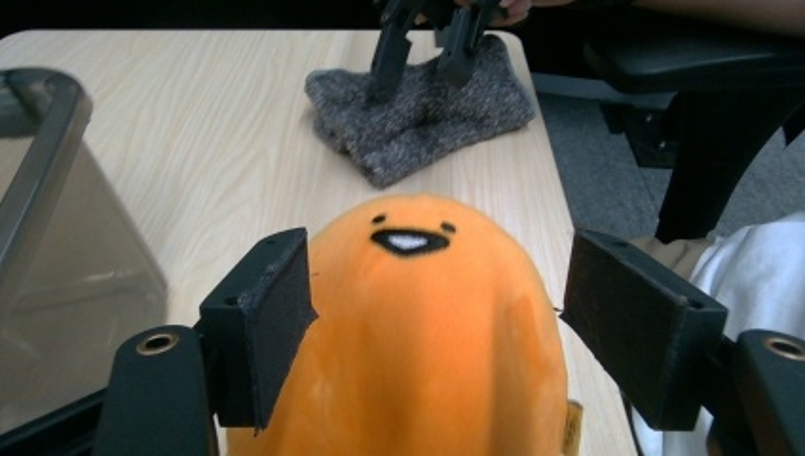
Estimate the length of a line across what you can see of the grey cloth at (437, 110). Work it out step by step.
Actual size ≈ 17.3 cm
Edges: (319, 135), (525, 92)
Apparent size = √((525 - 319)² + (135 - 92)²) = 210 px
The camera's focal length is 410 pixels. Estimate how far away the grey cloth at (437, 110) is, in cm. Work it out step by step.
Distance = focal length · actual size / apparent size = 410 · 17.3 / 210 = 33.8 cm
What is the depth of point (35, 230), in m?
0.127
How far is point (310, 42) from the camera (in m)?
0.457
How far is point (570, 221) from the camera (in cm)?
28.8
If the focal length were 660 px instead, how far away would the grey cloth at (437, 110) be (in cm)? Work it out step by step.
Distance = focal length · actual size / apparent size = 660 · 17.3 / 210 = 54.4 cm
